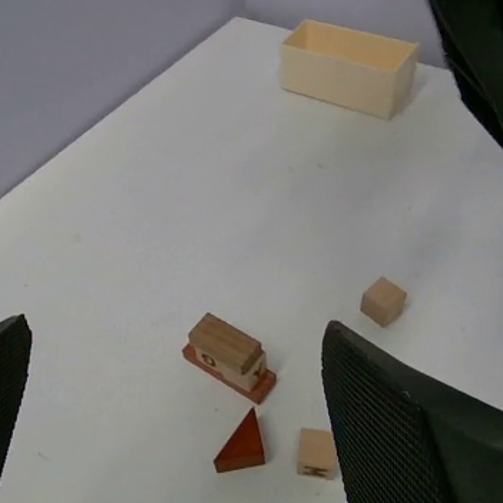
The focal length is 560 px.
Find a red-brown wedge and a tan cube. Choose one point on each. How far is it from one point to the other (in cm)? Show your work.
Red-brown wedge: at (241, 443), depth ~ 45.9 cm
Tan cube: at (317, 452), depth ~ 44.5 cm
Gap across the image ~ 5.9 cm
Depth gap = 45.9 - 44.5 = 1.4 cm
Distance = sqrt(gap across the image**2 + depth gap**2) = sqrt(5.9**2 + 1.4**2) = 6.1 cm
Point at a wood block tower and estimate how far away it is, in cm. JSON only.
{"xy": [228, 354], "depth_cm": 48.0}
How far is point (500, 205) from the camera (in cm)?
62.1
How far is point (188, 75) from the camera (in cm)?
86.7
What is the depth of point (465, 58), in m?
0.211
